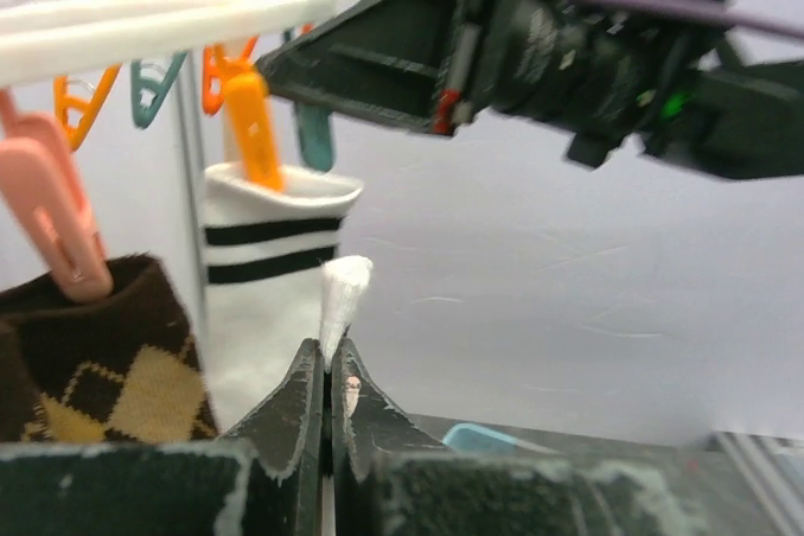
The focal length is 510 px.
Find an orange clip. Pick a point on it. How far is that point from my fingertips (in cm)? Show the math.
Where the fingertips would meet: pixel (329, 350), depth ≈ 14.9 cm
Orange clip: pixel (30, 160), depth ≈ 13.7 cm
Forward = object depth - fingertip depth = 13.7 - 14.9 = -1.2 cm
Right of the fingertips ≈ -8.1 cm
Down from the fingertips ≈ -5.3 cm
Straight-line distance = √(forward² + right² + down²) = √((-1.2)² + (-8.1)² + (-5.3)²) = 9.8 cm
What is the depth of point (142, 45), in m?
0.160
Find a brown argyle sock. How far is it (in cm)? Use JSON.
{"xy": [109, 349], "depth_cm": 17.4}
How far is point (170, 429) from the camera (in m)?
0.197
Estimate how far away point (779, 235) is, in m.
0.585
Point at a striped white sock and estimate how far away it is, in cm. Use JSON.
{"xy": [270, 230], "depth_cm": 22.5}
